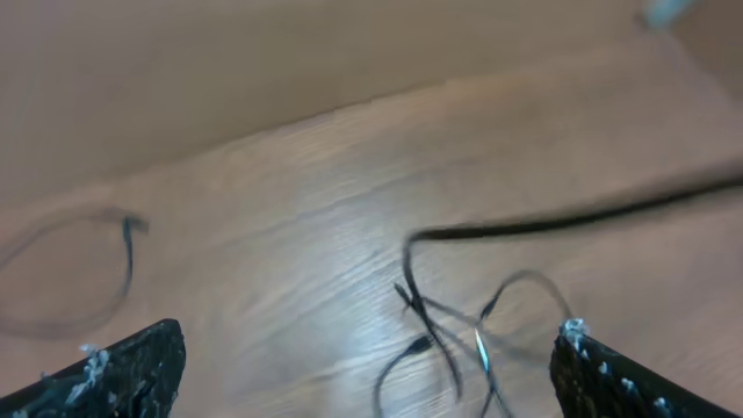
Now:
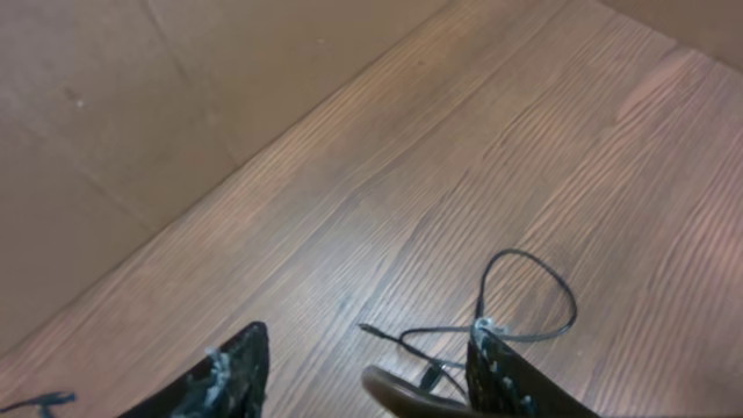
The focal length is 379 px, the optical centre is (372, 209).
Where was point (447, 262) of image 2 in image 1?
[476, 261]
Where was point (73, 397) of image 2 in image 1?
[148, 226]
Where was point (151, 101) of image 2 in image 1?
[303, 24]
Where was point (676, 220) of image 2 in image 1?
[705, 322]
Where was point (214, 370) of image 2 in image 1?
on the gripper
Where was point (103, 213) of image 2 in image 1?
[228, 96]
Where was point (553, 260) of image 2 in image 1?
[572, 304]
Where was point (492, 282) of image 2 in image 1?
[509, 295]
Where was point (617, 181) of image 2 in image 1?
[663, 264]
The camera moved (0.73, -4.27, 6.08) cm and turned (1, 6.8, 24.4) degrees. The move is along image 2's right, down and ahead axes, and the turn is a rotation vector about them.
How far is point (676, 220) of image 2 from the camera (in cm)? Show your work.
Match in image 1: (705, 322)
Lens distortion: small
Without the rotation = (705, 322) rotated by (-1, -6.8, -24.4) degrees = (650, 192)
Parallax in y = 192 − 220 = -28 px
Pixels from centre = 192 − 209 = -17 px
Depth = (focal length × move down − pixels from centre × move ahead) / parallax = (379 × (-4.27) − (-17) × 6.08) / (-28) = (-1618.33 − (-103.36)) / (-28) = -1514.97 / (-28) = 54.1 cm
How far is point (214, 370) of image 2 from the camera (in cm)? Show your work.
Match in image 1: it moves with the camera, so can't triangulate
Estimated depth ≈ 6.7 cm
